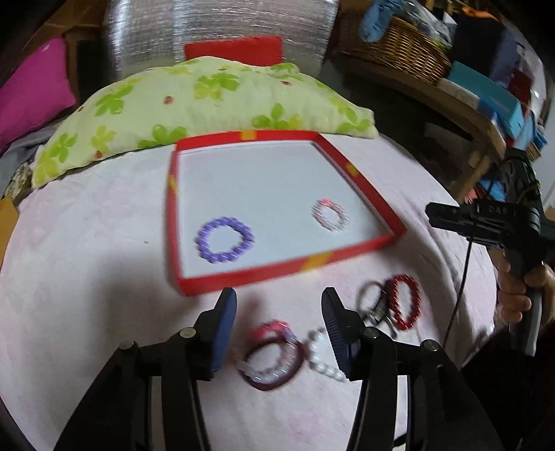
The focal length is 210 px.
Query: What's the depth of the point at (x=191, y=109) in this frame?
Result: 32.5cm.
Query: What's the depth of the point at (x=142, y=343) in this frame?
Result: 14.1cm.
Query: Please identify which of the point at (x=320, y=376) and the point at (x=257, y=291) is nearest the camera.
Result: The point at (x=320, y=376).
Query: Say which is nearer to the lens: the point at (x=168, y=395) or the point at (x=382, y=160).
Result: The point at (x=168, y=395).
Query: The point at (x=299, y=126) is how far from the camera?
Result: 42.5cm.
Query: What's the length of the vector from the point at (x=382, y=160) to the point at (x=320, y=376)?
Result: 47.2cm.
